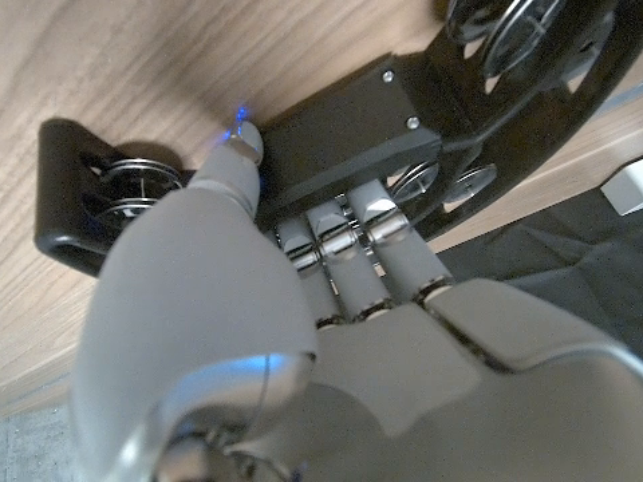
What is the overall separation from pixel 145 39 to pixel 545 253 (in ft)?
1.699

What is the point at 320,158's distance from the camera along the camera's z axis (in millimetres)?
100

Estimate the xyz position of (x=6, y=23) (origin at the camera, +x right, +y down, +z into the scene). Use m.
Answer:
(-0.075, -0.048, 0.064)

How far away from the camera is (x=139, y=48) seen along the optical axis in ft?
0.255

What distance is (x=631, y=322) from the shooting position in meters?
0.422

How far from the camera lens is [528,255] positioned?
1.481ft

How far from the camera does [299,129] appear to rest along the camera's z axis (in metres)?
0.105

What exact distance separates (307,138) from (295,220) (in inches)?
1.04

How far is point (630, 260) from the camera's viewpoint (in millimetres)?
438

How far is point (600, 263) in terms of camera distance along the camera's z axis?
1.469 feet

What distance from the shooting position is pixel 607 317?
17.02 inches

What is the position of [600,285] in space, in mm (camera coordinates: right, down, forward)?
(364, 56, 442)

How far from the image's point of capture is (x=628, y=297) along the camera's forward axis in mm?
430

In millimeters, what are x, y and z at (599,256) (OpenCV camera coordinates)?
(369, 20, 450)

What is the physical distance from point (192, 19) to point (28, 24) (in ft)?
0.127
